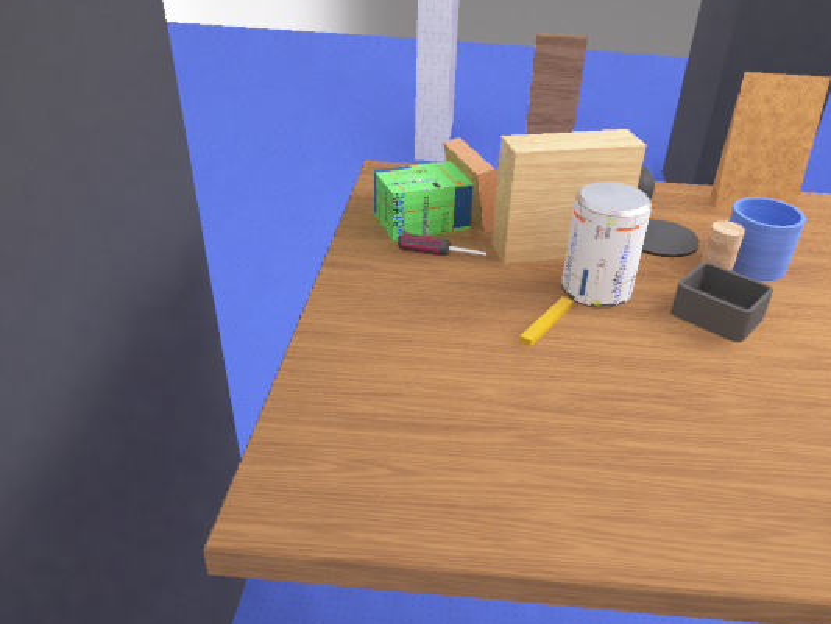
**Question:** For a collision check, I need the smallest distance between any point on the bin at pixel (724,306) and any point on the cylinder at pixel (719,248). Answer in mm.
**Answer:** 25

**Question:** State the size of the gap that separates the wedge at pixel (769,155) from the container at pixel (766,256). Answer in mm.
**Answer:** 103

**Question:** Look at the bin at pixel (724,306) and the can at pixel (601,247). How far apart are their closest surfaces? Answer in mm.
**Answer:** 43

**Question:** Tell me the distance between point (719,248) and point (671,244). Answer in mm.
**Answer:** 90

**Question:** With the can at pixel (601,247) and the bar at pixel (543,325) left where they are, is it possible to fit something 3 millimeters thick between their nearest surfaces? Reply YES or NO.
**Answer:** YES.

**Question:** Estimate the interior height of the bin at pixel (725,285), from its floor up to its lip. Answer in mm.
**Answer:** 31

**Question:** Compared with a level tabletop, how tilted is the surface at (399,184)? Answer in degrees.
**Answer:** 1

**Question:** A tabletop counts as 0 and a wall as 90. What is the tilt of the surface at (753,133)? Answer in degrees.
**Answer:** 80

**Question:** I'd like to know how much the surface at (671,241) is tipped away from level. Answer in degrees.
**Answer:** 0

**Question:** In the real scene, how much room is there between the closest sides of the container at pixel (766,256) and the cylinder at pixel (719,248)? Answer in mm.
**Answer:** 6

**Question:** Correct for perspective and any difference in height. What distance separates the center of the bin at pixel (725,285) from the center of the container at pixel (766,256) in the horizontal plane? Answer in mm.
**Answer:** 132

